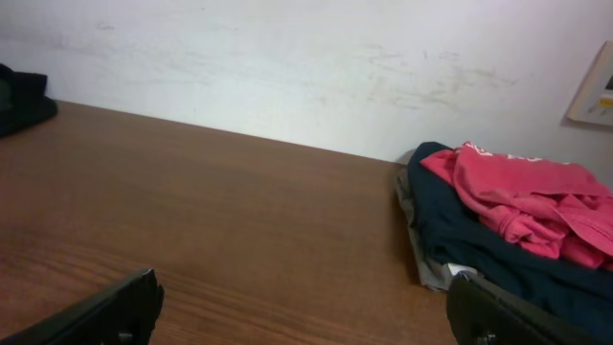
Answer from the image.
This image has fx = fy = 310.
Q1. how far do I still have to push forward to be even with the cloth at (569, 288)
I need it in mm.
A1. 145 millimeters.

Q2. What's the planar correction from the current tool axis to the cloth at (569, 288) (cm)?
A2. Right: 24.5 centimeters / down: 14.6 centimeters.

